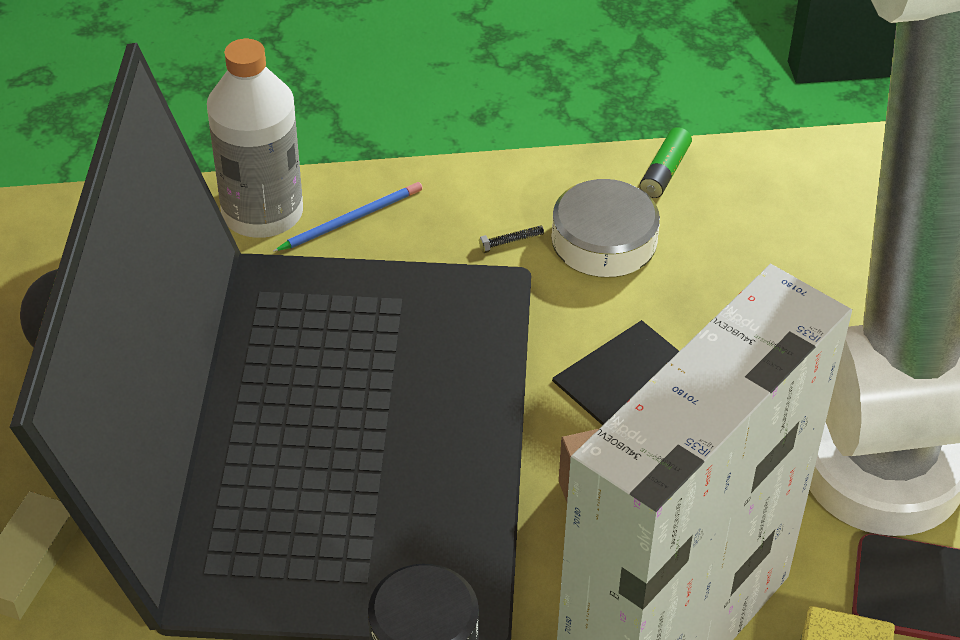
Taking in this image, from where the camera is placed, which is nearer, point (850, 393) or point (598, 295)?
point (850, 393)

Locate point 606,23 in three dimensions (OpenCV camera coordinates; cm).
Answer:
(19.0, -44.5, 267.6)

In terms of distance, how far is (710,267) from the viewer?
142.3 cm

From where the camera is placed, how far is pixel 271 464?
1.27 metres

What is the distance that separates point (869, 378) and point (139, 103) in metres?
0.54

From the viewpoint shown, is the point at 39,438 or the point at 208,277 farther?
the point at 208,277

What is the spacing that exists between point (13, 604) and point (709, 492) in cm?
48.7

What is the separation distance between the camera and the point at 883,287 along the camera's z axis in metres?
1.15

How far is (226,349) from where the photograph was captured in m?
1.34

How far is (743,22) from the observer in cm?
268.0

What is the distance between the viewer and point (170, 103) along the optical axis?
2.54 metres

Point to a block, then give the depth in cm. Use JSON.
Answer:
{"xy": [31, 550], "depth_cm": 120.5}

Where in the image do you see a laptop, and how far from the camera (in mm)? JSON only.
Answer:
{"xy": [268, 405], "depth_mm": 1306}

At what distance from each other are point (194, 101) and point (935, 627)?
1619 mm

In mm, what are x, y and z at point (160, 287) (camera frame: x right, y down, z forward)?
(-224, -23, 1248)

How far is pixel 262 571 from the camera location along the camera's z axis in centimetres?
120.6

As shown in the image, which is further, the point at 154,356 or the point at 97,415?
the point at 154,356

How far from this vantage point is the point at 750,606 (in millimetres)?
1179

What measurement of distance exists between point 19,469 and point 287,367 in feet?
0.68
